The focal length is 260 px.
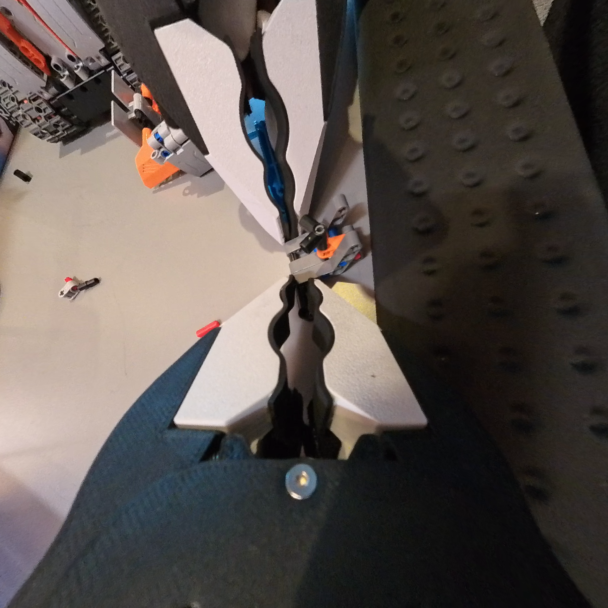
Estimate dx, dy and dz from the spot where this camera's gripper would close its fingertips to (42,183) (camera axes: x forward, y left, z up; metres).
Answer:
(0.114, 0.272, 0.110)

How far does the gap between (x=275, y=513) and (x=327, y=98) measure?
0.498ft

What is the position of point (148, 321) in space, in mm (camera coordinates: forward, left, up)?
(183, 112, -12)

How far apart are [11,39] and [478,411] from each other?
39.7cm

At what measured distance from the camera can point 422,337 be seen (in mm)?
115

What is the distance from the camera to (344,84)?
18.8 centimetres

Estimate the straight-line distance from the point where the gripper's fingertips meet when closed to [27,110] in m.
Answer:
0.31

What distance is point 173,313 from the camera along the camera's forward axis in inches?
7.03

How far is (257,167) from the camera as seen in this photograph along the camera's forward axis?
0.403ft

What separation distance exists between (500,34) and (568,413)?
196 mm

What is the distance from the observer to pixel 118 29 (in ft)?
0.29

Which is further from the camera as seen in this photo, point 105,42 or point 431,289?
point 105,42

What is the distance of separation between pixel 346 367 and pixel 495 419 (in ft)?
0.23

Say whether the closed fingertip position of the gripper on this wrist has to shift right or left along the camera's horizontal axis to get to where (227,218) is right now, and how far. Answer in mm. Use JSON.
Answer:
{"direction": "left", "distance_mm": 56}

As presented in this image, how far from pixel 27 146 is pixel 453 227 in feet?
1.48

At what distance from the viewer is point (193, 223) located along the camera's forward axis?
19.5 centimetres

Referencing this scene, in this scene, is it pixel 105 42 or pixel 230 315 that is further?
pixel 105 42

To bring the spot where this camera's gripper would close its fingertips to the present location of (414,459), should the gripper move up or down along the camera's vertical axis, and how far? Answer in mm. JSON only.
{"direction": "down", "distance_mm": 50}

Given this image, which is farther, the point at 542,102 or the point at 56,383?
the point at 56,383

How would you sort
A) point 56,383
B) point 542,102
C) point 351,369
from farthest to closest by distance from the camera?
point 56,383, point 542,102, point 351,369

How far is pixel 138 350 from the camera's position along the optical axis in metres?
0.18

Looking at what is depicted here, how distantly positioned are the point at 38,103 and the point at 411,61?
1.037ft

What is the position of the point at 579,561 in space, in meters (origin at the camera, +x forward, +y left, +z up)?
(0.084, -0.090, -0.085)

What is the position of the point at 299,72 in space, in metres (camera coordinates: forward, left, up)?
(0.109, 0.002, 0.099)

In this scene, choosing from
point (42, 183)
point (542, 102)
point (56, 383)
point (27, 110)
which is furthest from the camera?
point (42, 183)

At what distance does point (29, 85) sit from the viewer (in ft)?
0.71

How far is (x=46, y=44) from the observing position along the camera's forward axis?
208 millimetres
